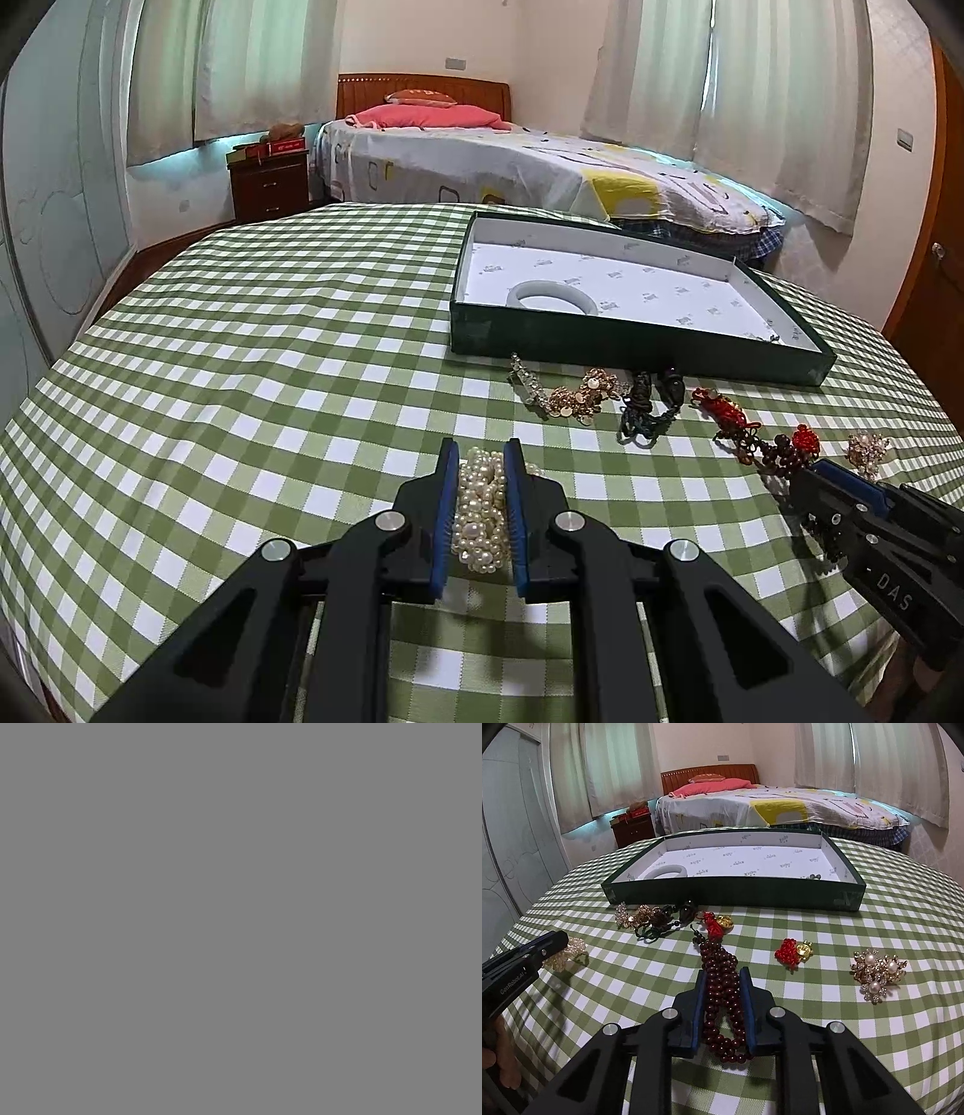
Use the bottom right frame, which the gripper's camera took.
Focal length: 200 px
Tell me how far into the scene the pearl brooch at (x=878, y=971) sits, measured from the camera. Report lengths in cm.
10.9 centimeters

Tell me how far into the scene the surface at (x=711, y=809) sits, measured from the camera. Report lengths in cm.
74.5 centimeters

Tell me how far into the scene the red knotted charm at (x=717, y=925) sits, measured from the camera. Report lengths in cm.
18.0 centimeters

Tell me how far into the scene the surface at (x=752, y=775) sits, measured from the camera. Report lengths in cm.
229.9 centimeters

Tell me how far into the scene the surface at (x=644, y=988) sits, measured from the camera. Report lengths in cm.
14.4 centimeters

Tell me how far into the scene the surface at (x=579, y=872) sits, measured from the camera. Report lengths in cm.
45.8 centimeters

